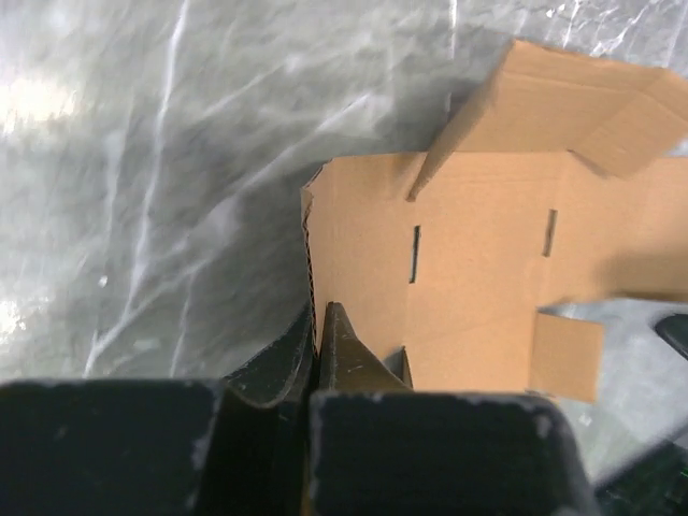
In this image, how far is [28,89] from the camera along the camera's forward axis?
12.5cm

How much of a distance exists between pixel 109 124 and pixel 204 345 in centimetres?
8.9

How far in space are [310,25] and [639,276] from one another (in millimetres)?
261

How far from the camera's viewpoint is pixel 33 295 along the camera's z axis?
13.7 centimetres

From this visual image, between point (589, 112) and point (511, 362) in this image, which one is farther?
point (511, 362)

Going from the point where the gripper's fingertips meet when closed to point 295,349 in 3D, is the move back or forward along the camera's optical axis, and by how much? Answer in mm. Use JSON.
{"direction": "back", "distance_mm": 52}

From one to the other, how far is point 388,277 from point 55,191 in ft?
0.443

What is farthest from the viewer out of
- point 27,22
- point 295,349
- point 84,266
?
point 84,266

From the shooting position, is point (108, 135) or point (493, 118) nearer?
point (108, 135)

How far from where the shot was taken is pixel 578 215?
0.840ft

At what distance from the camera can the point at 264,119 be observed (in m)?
0.162

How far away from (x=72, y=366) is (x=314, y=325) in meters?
0.096

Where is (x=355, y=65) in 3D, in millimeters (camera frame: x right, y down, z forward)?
(5, -82, 176)

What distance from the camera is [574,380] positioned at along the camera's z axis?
0.259 metres

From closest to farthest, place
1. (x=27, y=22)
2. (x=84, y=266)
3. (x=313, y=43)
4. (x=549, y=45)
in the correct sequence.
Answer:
(x=27, y=22) → (x=84, y=266) → (x=313, y=43) → (x=549, y=45)

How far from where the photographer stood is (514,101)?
181mm

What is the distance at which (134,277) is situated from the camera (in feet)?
0.498

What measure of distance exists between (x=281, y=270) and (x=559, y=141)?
0.164 meters

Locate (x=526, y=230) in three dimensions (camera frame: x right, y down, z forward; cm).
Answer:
(10.7, -1.8, 24.4)

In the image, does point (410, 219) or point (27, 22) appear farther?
point (410, 219)

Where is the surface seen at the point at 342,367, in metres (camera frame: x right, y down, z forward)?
(0.000, 0.022, 0.087)

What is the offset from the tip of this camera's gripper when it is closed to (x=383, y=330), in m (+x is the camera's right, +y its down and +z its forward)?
(0.026, 0.017, 0.058)

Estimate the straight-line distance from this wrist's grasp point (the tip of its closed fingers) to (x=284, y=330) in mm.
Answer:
45

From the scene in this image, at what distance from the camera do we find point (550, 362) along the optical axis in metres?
0.266

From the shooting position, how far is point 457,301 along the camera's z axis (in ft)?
0.763

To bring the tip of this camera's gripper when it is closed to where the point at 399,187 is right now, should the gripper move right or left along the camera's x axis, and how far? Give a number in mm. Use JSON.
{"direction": "right", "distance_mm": 32}

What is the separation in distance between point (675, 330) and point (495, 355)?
9.7 cm
